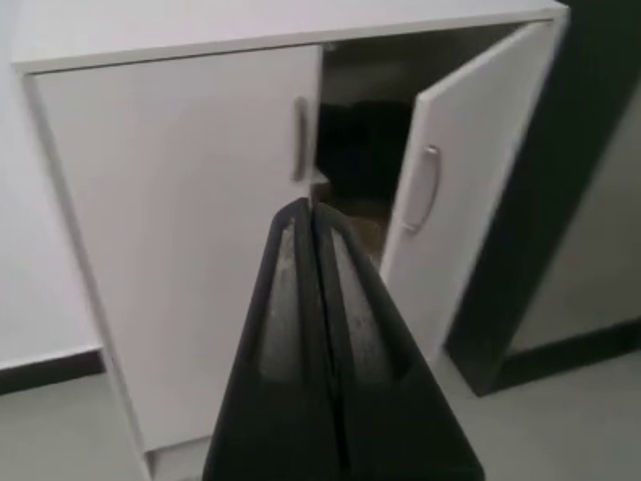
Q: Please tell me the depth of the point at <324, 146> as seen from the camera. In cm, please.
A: I'd say 72 cm.
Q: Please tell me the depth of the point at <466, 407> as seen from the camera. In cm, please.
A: I'd say 115 cm.
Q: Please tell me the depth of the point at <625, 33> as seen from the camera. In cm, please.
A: I'd say 69 cm.
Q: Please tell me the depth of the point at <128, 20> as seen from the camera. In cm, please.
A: I'd say 45 cm.
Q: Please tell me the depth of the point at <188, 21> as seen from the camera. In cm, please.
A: I'd say 46 cm.
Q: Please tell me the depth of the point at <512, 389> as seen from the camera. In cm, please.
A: I'd say 120 cm.
